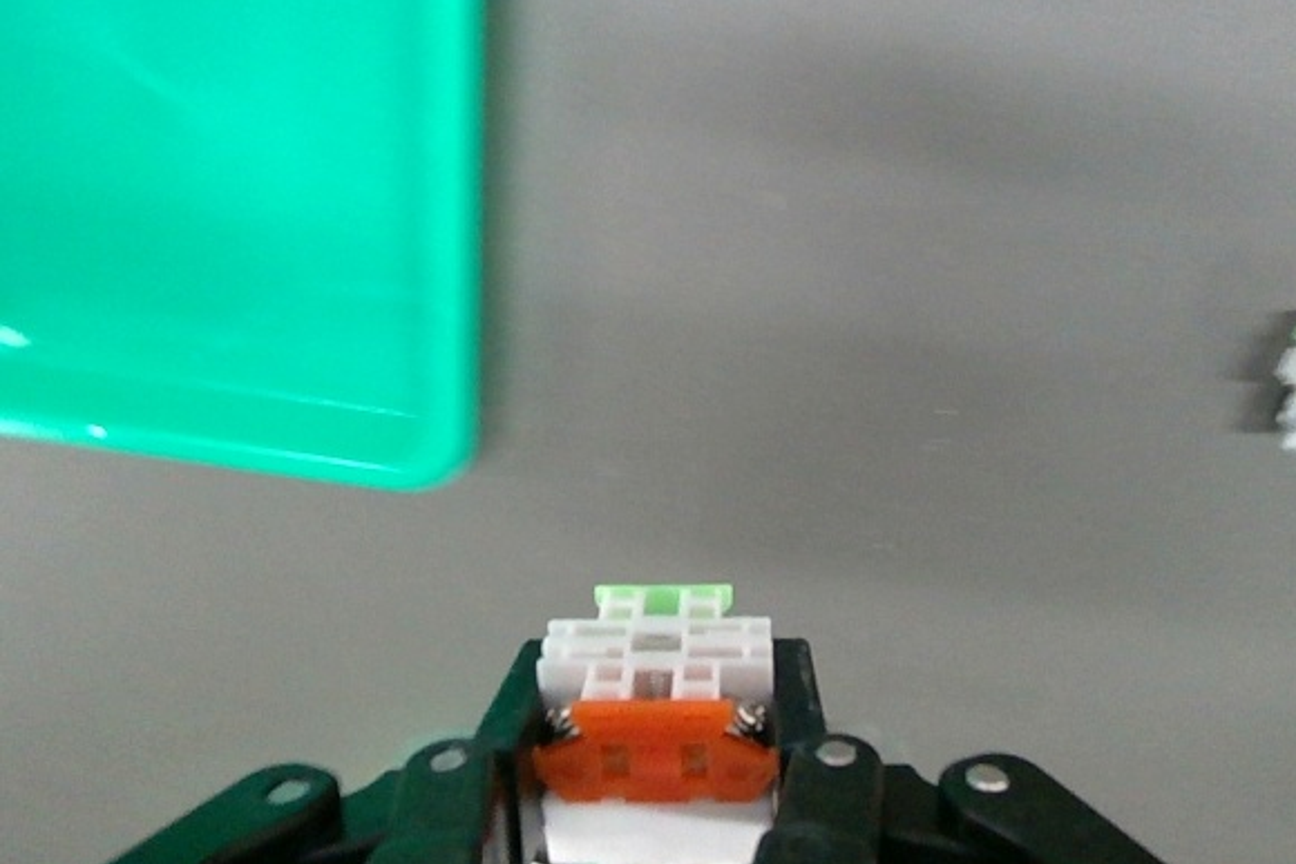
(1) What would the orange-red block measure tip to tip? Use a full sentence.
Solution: The length of the orange-red block is about 1.4 inches.
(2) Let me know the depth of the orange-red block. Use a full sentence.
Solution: Looking through the camera, the orange-red block is about 4.9 inches away.
